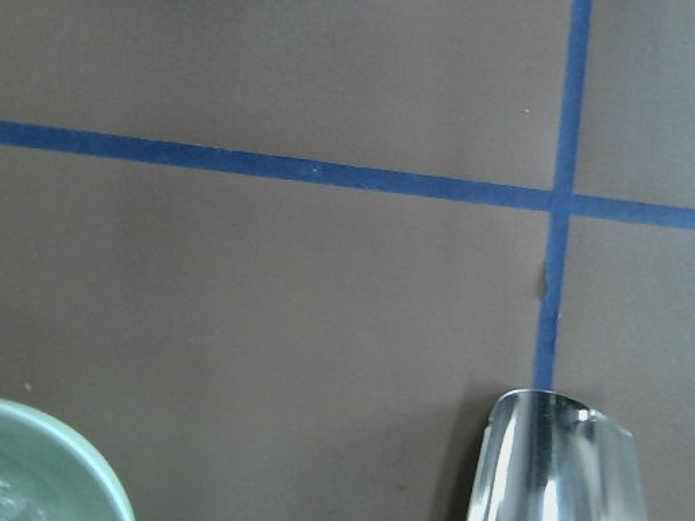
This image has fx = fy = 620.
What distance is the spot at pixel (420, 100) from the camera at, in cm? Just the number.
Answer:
28.9
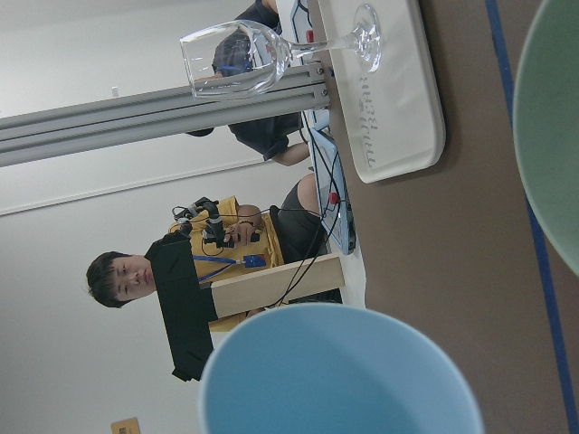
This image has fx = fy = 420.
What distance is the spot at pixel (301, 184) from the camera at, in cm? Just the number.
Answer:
142.6
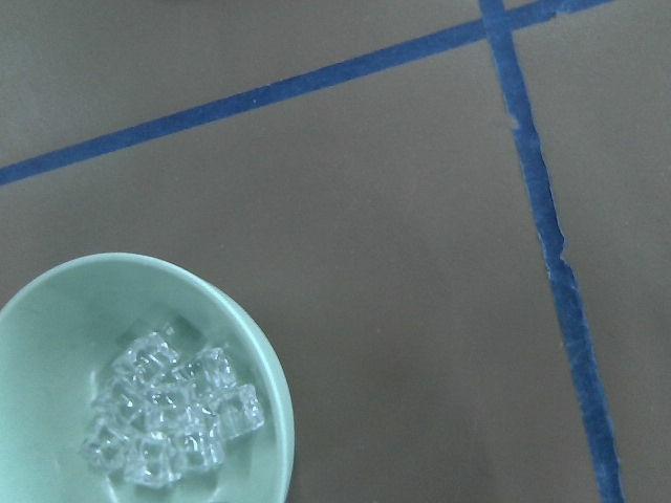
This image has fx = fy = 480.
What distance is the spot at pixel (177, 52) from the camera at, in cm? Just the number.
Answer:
24.8
